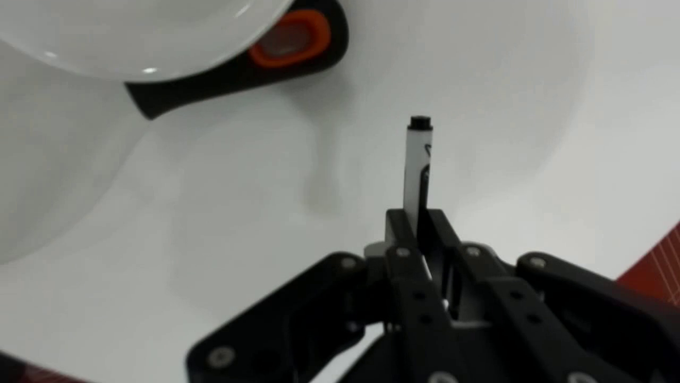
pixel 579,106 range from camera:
9.0 inches
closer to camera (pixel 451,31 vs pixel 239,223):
Pixel 451,31
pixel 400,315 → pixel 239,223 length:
7.1 inches
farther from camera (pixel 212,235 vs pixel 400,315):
Pixel 212,235
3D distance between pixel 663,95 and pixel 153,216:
12.4 inches
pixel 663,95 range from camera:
8.9 inches
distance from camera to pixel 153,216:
9.7 inches
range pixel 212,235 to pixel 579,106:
9.4 inches
